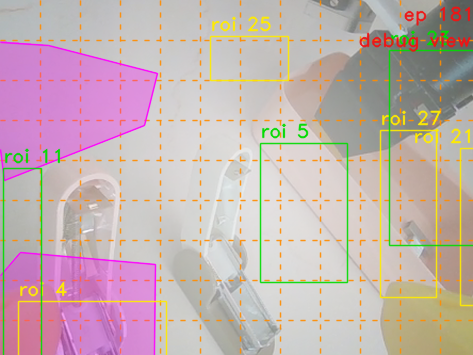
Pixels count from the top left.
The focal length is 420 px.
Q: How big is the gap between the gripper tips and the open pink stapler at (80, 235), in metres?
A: The open pink stapler at (80, 235) lies roughly 0.066 m from the fingertips.
